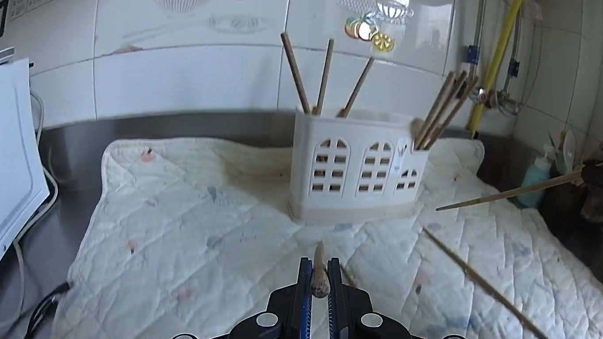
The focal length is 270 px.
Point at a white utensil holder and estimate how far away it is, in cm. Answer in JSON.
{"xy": [356, 169], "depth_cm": 33.9}
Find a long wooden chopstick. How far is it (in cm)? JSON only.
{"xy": [452, 255], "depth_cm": 33.0}
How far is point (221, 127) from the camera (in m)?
0.403
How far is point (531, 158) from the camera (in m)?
0.571
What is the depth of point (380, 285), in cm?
27.6
